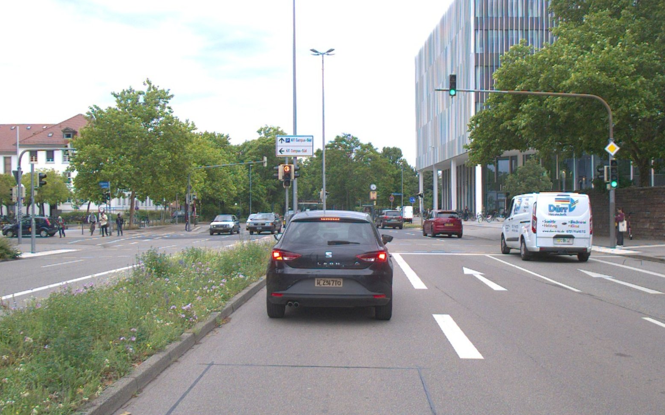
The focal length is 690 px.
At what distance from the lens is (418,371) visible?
6.62 metres

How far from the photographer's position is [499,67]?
110 feet

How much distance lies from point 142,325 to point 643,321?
6826 mm

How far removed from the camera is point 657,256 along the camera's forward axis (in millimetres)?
21066

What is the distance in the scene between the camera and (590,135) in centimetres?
3118

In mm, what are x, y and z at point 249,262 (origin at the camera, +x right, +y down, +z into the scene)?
(-1821, 1150, 15172)

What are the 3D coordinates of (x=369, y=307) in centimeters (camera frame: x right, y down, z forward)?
(46, 118, 857)

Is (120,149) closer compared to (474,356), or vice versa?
(474,356)

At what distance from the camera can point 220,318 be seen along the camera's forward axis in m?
8.77

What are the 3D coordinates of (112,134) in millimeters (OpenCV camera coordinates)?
(-19202, -6094, 60802)

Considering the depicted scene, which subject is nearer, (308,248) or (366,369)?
(366,369)

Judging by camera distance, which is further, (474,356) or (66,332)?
(474,356)

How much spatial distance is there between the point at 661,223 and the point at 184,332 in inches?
1112

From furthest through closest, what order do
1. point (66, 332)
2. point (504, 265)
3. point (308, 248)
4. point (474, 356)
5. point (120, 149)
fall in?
point (120, 149)
point (504, 265)
point (308, 248)
point (474, 356)
point (66, 332)

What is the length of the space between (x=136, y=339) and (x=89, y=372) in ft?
4.65

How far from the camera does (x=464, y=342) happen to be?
7952 mm

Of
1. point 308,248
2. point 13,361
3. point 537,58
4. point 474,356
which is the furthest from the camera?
point 537,58

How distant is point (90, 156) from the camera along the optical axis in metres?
57.2

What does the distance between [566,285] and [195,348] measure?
8.93 metres

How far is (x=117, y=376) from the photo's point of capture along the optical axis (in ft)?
19.0

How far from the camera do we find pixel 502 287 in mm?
13431

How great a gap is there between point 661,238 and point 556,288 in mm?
19802

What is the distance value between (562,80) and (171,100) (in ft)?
139
